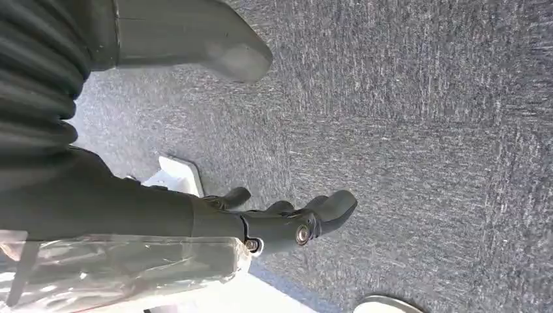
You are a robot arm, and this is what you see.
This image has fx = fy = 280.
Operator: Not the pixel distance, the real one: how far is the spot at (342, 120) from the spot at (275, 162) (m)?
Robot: Roughly 0.306 m.
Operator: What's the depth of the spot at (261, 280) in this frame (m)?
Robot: Roughly 1.378 m.
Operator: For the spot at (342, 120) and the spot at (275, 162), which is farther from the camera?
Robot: The spot at (275, 162).
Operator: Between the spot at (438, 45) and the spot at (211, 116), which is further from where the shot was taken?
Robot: The spot at (211, 116).
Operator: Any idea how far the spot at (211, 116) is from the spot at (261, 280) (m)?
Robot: Roughly 0.834 m.
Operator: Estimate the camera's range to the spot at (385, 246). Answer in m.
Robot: Roughly 0.811 m.
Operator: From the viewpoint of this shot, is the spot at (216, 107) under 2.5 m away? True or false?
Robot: True.
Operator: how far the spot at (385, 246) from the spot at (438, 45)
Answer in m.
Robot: Roughly 0.546 m.
